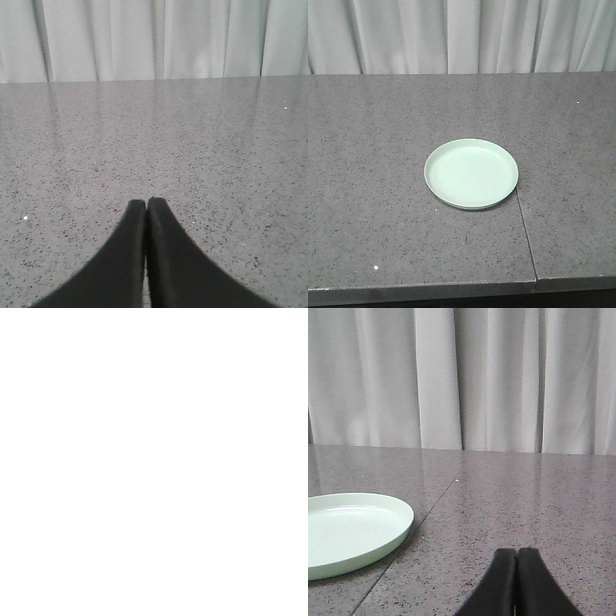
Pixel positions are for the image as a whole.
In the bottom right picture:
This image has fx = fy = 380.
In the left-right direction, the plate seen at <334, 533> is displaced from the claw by 20.4 centimetres to the left.
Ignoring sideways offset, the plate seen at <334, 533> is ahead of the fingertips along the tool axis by 28.7 centimetres.
